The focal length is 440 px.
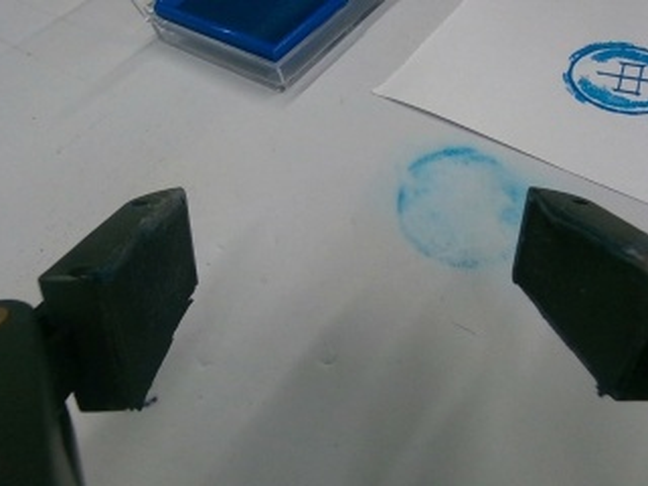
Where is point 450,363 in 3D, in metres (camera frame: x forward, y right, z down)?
(0.120, 0.035, 0.033)

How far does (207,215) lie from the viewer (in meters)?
0.160

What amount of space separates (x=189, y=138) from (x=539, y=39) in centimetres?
15.4

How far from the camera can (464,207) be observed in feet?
0.478

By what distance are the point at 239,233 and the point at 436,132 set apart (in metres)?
0.082

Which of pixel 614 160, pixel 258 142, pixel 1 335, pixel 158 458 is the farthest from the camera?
pixel 258 142

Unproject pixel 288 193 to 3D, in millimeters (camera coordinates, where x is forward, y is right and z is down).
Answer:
(160, -13, -18)

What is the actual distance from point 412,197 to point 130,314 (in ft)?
0.335

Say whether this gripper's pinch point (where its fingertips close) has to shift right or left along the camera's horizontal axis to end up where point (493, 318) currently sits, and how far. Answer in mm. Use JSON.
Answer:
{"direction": "right", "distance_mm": 42}

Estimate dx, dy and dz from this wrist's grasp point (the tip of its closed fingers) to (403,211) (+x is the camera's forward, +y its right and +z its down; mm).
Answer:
(41, 20, -6)

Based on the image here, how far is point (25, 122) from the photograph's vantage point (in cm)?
20.5

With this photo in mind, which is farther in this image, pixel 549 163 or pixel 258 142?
pixel 258 142

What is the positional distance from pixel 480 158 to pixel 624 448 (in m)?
0.097

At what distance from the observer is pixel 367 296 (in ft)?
0.439

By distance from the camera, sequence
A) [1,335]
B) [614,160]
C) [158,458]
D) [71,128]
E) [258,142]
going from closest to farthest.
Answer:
[1,335], [158,458], [614,160], [258,142], [71,128]

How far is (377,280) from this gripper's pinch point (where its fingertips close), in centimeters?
3.4

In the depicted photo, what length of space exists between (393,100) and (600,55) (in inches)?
3.36

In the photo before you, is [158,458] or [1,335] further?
[158,458]

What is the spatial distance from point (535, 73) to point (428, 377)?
0.131m

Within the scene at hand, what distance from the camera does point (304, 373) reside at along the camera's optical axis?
12.4cm

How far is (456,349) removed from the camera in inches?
4.78

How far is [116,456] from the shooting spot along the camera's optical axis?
11.9cm

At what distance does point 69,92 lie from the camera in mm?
213

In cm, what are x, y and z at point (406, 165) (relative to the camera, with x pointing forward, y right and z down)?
(15.9, 3.0, -2.8)

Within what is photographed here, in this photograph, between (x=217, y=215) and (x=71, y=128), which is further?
(x=71, y=128)

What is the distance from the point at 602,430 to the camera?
0.347ft

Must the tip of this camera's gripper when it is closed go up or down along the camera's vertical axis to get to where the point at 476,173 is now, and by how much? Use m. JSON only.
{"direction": "up", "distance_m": 0.020}
